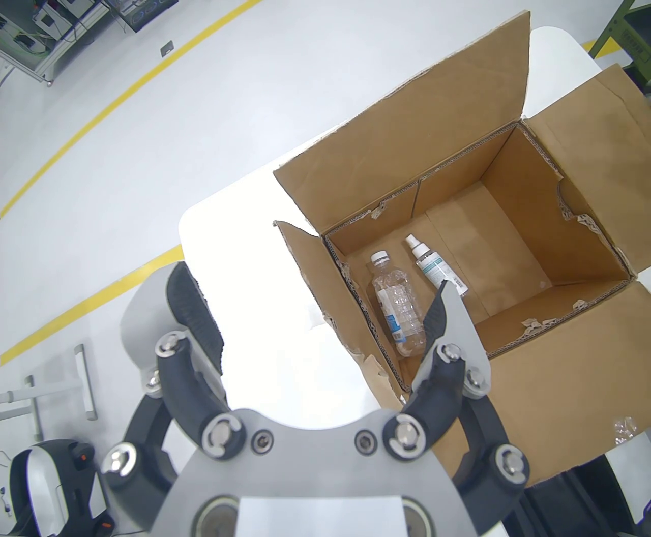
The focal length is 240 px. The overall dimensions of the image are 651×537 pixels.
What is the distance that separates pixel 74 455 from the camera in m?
1.236

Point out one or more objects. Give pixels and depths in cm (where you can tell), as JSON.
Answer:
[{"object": "clear bottle", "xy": [397, 307]}, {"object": "spray bottle", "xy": [433, 265], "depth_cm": 42.2}]

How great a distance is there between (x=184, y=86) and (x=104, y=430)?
2251 millimetres

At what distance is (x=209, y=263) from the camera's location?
0.583 m

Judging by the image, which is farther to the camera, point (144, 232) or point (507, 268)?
point (144, 232)

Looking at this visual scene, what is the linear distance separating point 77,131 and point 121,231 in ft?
3.915

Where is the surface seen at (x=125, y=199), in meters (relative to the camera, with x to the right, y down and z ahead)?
(-1.270, -0.479, 1.549)

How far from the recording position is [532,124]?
29.2 cm

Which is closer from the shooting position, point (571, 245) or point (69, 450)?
point (571, 245)

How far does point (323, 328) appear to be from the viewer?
1.604 feet

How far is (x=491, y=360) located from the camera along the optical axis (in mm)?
270

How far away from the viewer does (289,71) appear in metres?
1.342

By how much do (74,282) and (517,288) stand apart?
7.730 ft

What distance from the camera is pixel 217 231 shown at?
1.935 feet

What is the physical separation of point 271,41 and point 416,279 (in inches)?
70.17

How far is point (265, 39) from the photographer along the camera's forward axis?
4.680ft

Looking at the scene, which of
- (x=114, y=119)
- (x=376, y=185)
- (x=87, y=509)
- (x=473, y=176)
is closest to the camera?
(x=376, y=185)

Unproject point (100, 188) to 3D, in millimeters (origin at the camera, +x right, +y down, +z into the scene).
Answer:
(-1546, -587, 1639)
